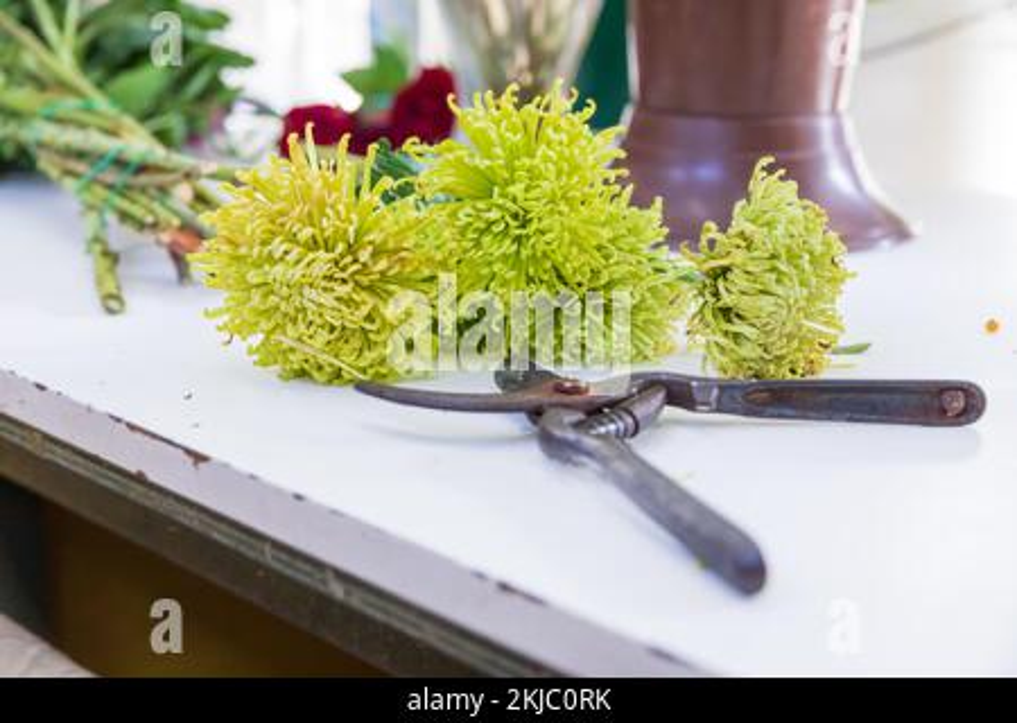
Prompt: Could you tell me how long the black handle grip at <855, 401> is in the real world? Roughly is fine.
Response: The actual length of the black handle grip at <855, 401> is close to 4 inches.

Prompt: Could you tell me the width of the chrysanthemum flower head at <548, 213>? Roughly is fine.
Response: Width-wise, the chrysanthemum flower head at <548, 213> comes in at 4 inches.

Prompt: Quick check: width of the pruning shears? Roughly is fine.
Response: The estimated width of the pruning shears is 2 inches.

Prompt: What would the pruning shears measure tip to tip? Roughly is fine.
Response: Judging from the image, the pruning shears is about 8 inches long.

Prompt: Give the depth of the chrysanthemum flower head at <548, 213> relative to the camera. Roughly is fine.
Response: The chrysanthemum flower head at <548, 213> appears at a camera distance of 28 inches.

Prompt: Report the point-to-point distance between the flower stem at <105, 265> and the pruning shears at <642, 405>. Roughly is fine.
Response: The straight-line distance between the flower stem at <105, 265> and the pruning shears at <642, 405> is 13 inches.

Prompt: Which is the more distant of the flower stem at <105, 265> and the pruning shears?
Response: Of the two, the flower stem at <105, 265> and the pruning shears, the farther is the flower stem.

